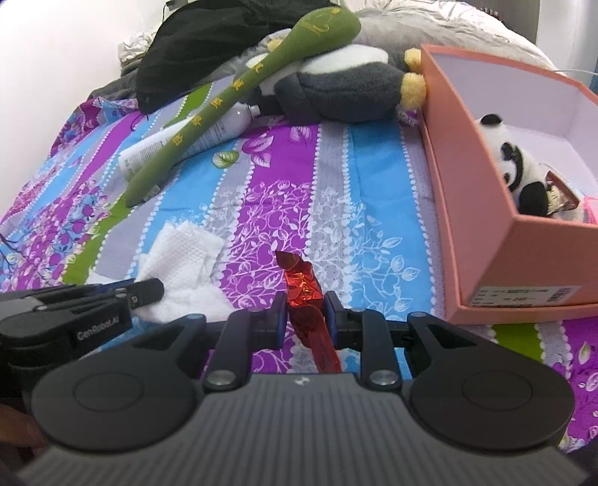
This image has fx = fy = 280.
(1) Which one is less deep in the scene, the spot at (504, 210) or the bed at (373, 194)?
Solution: The spot at (504, 210)
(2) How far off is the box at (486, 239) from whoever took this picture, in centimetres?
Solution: 13.2 centimetres
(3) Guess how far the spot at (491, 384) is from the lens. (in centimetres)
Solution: 4.5 centimetres
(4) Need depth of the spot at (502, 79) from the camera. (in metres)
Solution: 0.293 metres
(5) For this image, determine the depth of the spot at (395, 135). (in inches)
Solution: 13.8 inches
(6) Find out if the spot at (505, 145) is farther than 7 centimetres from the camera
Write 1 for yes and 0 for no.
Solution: 1
